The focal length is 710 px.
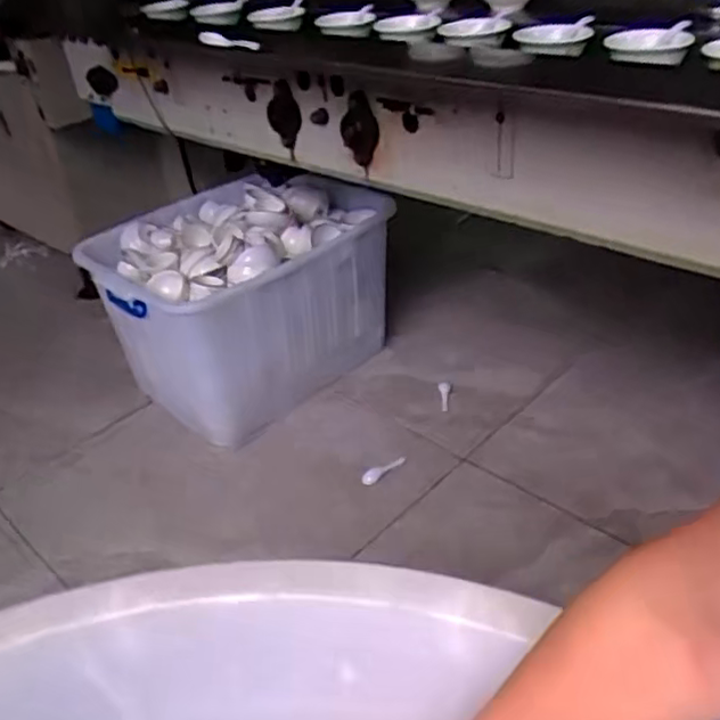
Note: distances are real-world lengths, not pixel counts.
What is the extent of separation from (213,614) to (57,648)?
104 mm

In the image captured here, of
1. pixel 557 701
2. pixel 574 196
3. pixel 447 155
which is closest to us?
pixel 557 701

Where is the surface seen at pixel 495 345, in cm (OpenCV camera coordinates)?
(35.4, -3.7, 186.4)

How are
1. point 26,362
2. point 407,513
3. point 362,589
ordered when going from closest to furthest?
point 362,589, point 407,513, point 26,362

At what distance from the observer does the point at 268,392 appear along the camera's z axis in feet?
5.504

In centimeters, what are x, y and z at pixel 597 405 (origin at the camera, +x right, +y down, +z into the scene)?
(56.0, 10.6, 167.7)

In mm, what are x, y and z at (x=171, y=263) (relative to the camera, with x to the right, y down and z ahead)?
(-412, -210, 1554)

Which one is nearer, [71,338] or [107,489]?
[107,489]

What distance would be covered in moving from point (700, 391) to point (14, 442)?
162.4cm

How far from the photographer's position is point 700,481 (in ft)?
4.931

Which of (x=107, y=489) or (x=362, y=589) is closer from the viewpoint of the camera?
(x=362, y=589)

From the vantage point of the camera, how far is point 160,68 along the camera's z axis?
58.18 inches

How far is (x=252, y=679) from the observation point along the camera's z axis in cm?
51.2

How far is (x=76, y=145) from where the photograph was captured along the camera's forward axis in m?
2.034

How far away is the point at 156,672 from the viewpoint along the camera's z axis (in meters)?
0.501

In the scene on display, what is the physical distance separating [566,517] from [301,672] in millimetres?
1025

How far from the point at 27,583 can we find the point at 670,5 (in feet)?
5.132

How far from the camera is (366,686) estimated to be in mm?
499

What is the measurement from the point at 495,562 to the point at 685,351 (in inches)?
28.80

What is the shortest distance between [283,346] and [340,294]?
18.1 centimetres

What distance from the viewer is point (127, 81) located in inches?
61.48

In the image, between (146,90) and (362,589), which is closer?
(362,589)

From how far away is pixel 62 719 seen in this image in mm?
502
